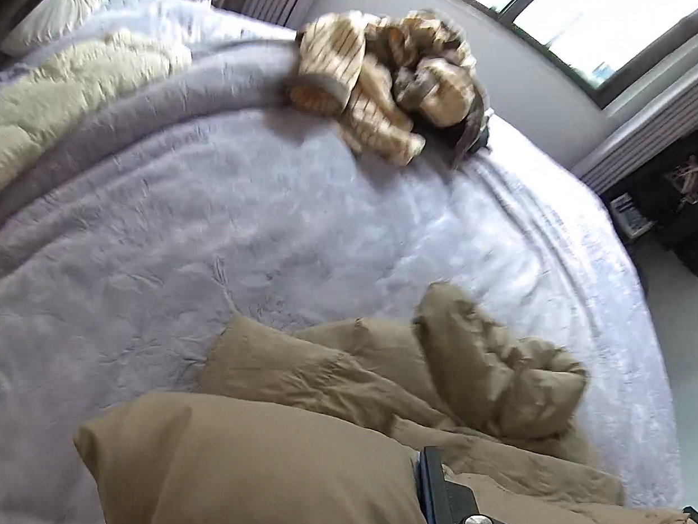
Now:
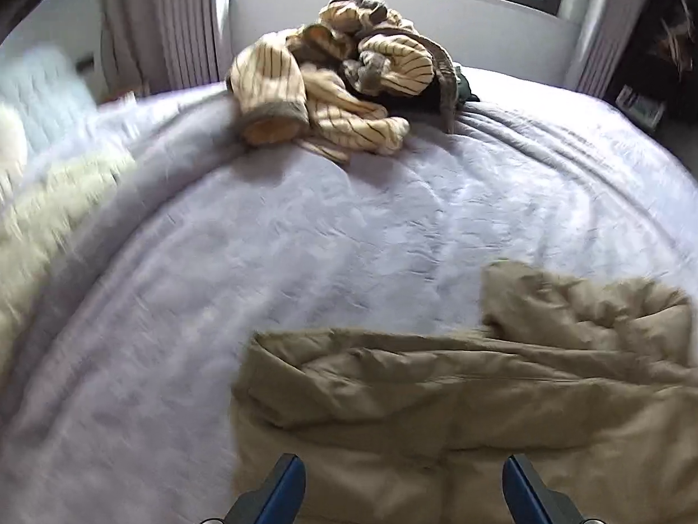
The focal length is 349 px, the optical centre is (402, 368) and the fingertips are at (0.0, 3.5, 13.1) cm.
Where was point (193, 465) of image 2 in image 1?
[142, 342]
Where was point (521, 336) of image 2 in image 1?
[439, 341]
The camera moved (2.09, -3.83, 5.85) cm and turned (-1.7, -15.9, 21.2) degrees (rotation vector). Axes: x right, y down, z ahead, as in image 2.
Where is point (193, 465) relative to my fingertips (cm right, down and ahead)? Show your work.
Match in image 1: (142, 342)
Lens distortion: too large to triangulate
Depth ~ 24.1 cm
Right of the camera ~ -17.1 cm
Down from the camera ~ 7.9 cm
From the fingertips = (right, down, depth) - fingertips = (-17.1, 7.9, 24.1) - (0.0, 3.5, 13.1) = (-17.1, 4.4, 11.0) cm
Between the fingers? no
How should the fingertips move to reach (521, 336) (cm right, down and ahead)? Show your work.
Match in image 1: (439, 341)
Lens distortion: small
Without the rotation = (439, 341) rotated by (1.7, 15.9, -21.2) degrees = (525, 298)
Shift in y = 298 - 336 = -38 px
Pixels from centre = 298 - 368 = -70 px
Depth = (focal length * move down - pixels from centre * move ahead) / shift = (349 * (-3.83) - (-70) * 5.85) / (-38) = (-1336.67 - (-409.5)) / (-38) = -927.17 / (-38) = 24.4 cm
Right of the camera ~ 8.8 cm
Down from the camera ~ -2.4 cm
From the fingertips = (right, down, depth) - fingertips = (8.8, -2.4, 24.4) - (0.0, 3.5, 13.1) = (8.8, -5.9, 11.3) cm
Between the fingers? no
